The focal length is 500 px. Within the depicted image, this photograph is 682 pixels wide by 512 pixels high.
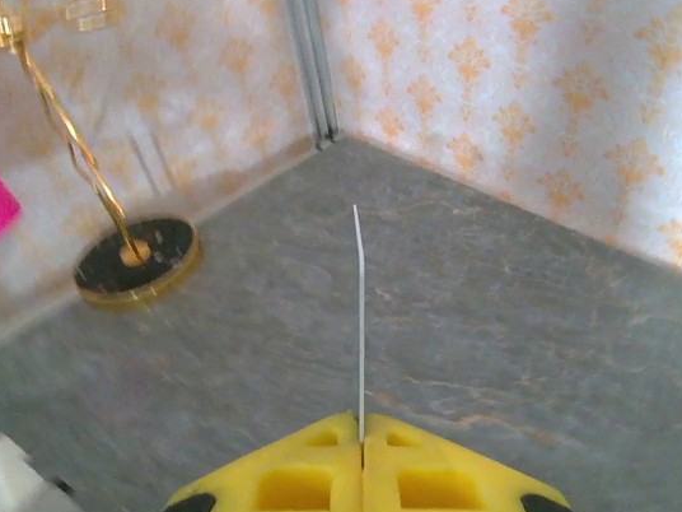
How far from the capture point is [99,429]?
47.6cm

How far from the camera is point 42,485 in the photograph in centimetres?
20.6

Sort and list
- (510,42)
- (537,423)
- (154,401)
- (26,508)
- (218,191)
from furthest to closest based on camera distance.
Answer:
(218,191) → (510,42) → (154,401) → (537,423) → (26,508)

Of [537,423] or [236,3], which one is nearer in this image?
[537,423]

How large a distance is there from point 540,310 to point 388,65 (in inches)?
15.79

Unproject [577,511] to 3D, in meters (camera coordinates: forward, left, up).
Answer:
(0.356, -0.174, -0.188)

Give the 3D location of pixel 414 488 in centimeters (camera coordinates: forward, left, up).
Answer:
(7.2, -1.1, -3.4)

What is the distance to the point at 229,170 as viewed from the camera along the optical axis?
80.1 cm

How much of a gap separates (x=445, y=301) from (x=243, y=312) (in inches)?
8.74

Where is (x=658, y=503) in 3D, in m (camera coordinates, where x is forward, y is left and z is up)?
(0.350, -0.232, -0.181)

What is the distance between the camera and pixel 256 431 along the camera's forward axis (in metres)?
0.449

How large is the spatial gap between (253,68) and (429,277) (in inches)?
16.91

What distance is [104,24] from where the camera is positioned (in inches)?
23.53

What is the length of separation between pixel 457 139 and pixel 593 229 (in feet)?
0.694

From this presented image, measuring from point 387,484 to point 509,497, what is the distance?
1.6 centimetres

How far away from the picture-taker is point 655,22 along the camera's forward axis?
0.411 meters

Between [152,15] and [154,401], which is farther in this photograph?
[152,15]

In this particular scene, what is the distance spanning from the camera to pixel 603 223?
55.3 cm

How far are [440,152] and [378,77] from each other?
5.66 inches

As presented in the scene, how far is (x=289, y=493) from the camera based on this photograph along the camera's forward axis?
74mm

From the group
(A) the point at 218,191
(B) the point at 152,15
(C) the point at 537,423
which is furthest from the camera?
(A) the point at 218,191

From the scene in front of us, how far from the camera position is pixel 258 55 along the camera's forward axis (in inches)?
29.38

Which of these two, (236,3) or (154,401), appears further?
(236,3)
